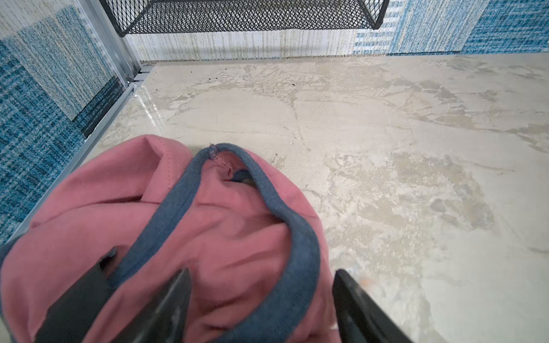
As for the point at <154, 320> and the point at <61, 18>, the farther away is the point at <61, 18>.
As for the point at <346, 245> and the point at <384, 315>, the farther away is the point at <346, 245>.
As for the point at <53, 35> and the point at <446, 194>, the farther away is the point at <53, 35>.
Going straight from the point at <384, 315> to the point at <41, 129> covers 40.5 cm.
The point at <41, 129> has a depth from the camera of 25.2 cm.
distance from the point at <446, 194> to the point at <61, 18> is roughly 53.2 cm
